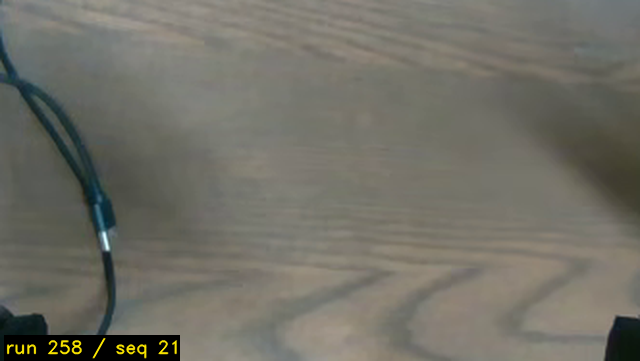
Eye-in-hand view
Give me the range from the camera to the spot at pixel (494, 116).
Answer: About 22.0 inches from the camera.
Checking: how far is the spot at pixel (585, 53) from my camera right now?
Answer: Roughly 25.4 inches from the viewpoint.
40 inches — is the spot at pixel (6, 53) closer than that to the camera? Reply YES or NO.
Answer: YES
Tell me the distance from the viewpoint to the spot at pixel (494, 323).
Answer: Roughly 18.6 inches.
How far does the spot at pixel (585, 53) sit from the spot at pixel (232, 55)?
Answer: Looks like 15.2 inches.
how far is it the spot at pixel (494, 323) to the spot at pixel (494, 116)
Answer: I get 7.3 inches.
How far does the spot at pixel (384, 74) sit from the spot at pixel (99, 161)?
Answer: 9.6 inches
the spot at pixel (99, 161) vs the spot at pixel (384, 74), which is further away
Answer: Probably the spot at pixel (384, 74).
